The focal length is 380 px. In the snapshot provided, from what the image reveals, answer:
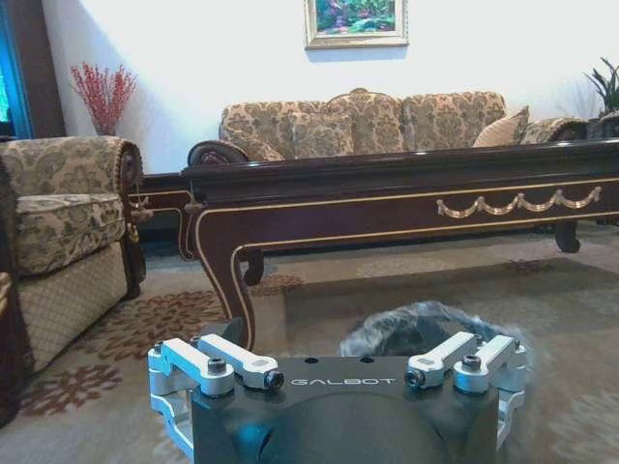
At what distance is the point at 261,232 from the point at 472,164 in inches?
21.71

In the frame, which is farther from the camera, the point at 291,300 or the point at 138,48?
the point at 138,48

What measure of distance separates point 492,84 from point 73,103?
3.184m

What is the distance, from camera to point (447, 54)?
115.99 inches

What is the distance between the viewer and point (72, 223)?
3.343ft

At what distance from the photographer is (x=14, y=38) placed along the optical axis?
2.299 metres

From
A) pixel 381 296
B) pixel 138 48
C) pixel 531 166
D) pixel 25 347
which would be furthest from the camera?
pixel 138 48

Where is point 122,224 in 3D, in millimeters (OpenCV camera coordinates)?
(-672, -46, 1349)

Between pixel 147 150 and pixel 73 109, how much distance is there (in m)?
0.578

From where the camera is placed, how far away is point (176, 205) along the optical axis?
84.01 inches

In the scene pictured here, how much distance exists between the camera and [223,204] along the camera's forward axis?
36.11 inches

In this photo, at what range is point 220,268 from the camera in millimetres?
949

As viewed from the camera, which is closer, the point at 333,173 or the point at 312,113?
the point at 333,173

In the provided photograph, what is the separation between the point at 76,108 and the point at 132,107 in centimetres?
38.6

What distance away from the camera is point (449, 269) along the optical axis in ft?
5.561

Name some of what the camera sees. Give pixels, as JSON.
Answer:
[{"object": "bin", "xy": [416, 329]}]

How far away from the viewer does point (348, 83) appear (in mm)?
2912

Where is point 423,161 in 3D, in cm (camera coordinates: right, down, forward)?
(27.1, -18.3, 92.3)
